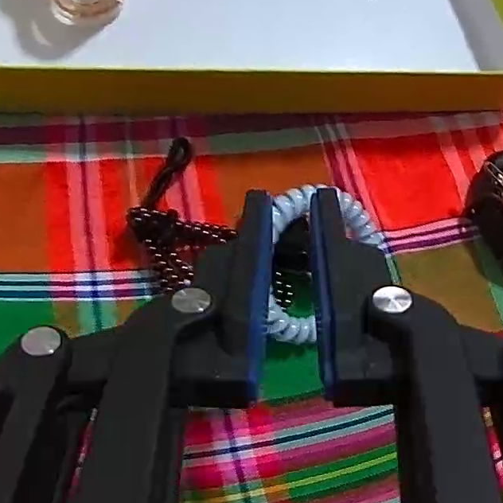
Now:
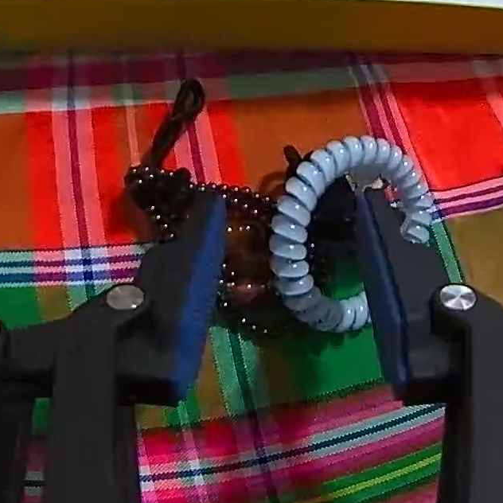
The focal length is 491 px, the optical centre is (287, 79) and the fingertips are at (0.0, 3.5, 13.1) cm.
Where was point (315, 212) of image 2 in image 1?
[278, 245]
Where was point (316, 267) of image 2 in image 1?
[279, 290]
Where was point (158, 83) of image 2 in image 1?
[154, 141]
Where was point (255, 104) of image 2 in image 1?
[234, 158]
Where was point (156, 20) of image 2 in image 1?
[152, 89]
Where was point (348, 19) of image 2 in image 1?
[315, 88]
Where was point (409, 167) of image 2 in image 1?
[360, 210]
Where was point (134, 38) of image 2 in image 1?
[134, 103]
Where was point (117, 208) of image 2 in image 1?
[120, 241]
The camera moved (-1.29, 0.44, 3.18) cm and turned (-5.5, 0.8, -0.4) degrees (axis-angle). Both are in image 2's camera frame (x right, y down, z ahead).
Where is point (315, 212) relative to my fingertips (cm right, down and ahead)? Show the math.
Same point in image 1: (278, 245)
Lens distortion: small
Without the rotation = (278, 245) rotated by (5.5, -0.8, 0.4) degrees = (271, 194)
Disparity in x = 271 − 315 = -44 px
Pixels from centre = 271 − 287 = -16 px
Depth = (focal length × move right − pixels from centre × move ahead) / disparity = (491 × (-1.29) − (-16) × 3.18) / (-44) = (-633.39 − (-50.88)) / (-44) = -582.51 / (-44) = 13.2 cm
Right of the camera = (x − centre x) × depth / focal length = (315 − 287) × 13.2 / 491 = 0.8 cm
Down from the camera = (y − centre y) × depth / focal length = (212 − 79) × 13.2 / 491 = 3.6 cm
From the fingertips = (right, down, depth) − fingertips = (0.8, 3.6, 13.2) − (0.0, 3.5, 13.1) = (0.8, 0.1, 0.1) cm
If I closed now, would that point be between the fingertips? yes
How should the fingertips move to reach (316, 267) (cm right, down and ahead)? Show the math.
Same point in image 1: (279, 290)
Lens distortion: large, but it mostly cancels out here
Without the rotation = (279, 290) rotated by (5.5, -0.8, 0.4) degrees = (271, 236)
Disparity in x = 271 − 316 = -45 px
Pixels from centre = 271 − 287 = -16 px
Depth = (focal length × move right − pixels from centre × move ahead) / disparity = (491 × (-1.29) − (-16) × 3.18) / (-45) = (-633.39 − (-50.88)) / (-45) = -582.51 / (-45) = 12.9 cm
Right of the camera ≈ 0.8 cm
Down from the camera ≈ 5.2 cm
From the fingertips = (right, down, depth) − fingertips = (0.8, 5.2, 12.9) − (0.0, 3.5, 13.1) = (0.8, 1.7, -0.2) cm
If I closed now, would that point be between the fingertips? maybe
